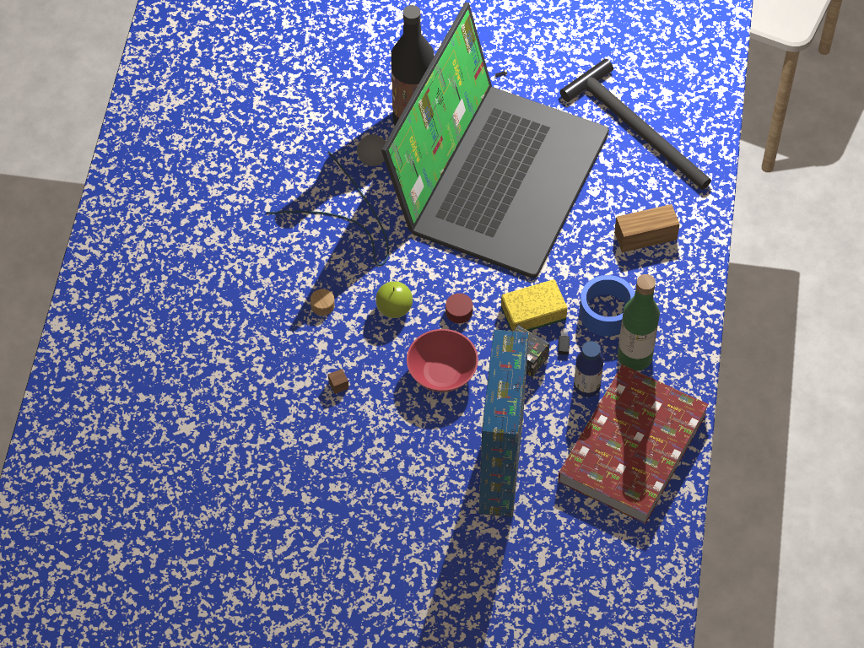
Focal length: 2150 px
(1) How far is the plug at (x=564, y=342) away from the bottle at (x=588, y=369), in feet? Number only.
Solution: 0.4
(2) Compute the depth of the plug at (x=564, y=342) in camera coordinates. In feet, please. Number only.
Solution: 12.0
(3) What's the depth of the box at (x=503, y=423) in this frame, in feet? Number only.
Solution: 10.7
